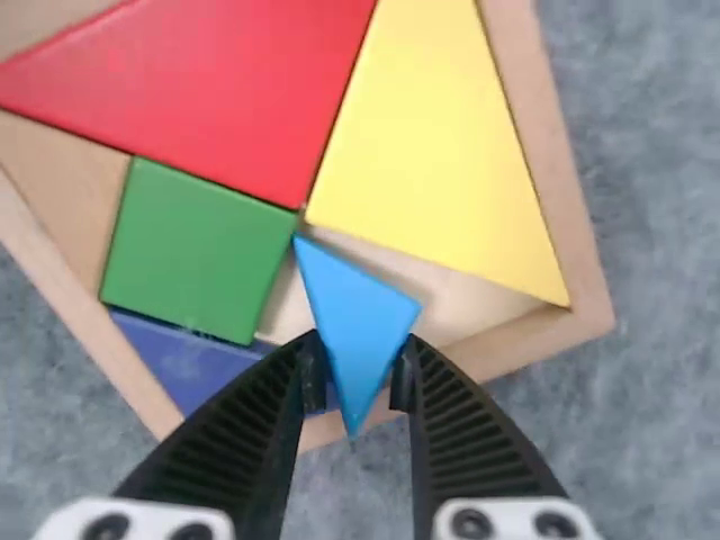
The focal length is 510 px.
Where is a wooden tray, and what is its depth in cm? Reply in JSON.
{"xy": [554, 169], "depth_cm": 11.8}
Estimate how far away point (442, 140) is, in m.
0.11
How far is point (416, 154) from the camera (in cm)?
11.3
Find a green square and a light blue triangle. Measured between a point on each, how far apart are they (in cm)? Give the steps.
Green square: pixel (197, 253), depth ≈ 11.7 cm
Light blue triangle: pixel (354, 305), depth ≈ 11.9 cm
Offset in the image plane ≈ 3.8 cm
Depth offset = 11.9 − 11.7 = 0.2 cm
Distance = √(offset in the image plane² + depth offset²) = √(3.8² + 0.2²) = 3.8 cm
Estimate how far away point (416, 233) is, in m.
0.12
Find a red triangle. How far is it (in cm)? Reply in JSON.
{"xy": [215, 79], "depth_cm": 10.4}
